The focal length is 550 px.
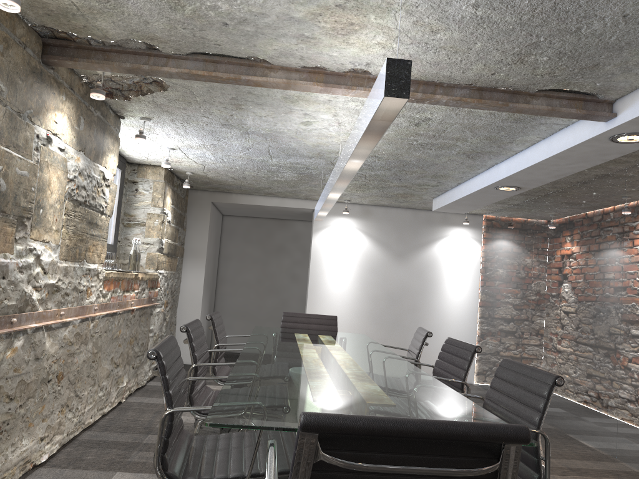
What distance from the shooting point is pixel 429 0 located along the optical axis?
2018mm

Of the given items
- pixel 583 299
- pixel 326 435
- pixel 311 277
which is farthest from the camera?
pixel 311 277

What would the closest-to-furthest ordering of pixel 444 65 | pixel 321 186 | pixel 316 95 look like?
pixel 444 65, pixel 316 95, pixel 321 186

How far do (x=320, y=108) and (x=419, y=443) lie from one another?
8.23ft

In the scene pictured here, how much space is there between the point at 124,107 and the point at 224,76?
4.12ft

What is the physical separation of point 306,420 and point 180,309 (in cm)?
595

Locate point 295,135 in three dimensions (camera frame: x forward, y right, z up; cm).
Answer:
(401, -17, 75)

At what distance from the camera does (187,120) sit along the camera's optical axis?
12.5ft

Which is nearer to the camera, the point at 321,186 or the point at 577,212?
the point at 577,212

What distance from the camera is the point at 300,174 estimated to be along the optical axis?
5.42 m

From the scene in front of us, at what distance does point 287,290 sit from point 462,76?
19.3ft

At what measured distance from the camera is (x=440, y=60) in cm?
252

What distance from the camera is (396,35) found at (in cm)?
231

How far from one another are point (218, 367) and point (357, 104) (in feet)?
6.39

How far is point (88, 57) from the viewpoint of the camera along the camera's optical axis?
269 centimetres

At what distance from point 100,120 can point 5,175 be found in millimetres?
1223

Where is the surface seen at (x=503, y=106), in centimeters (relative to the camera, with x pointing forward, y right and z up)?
(281, 94, 67)

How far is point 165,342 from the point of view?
6.75ft

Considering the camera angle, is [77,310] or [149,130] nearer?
[77,310]

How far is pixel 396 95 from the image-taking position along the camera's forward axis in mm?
1546

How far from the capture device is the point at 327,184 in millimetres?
3470

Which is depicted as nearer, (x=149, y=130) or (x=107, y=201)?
(x=107, y=201)

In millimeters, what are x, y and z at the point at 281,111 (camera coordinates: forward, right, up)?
(3462, -240, 802)
